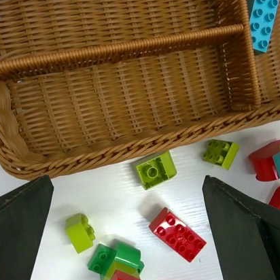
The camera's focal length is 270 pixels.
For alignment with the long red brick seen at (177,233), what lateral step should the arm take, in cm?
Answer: 5.2 right
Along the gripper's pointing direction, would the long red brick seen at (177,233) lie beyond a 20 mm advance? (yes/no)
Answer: Yes
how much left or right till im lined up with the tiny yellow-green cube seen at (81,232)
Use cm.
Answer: 5.5 left
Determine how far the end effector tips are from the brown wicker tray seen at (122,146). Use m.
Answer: 0.112
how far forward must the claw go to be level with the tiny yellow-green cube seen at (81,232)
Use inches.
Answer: 1.4
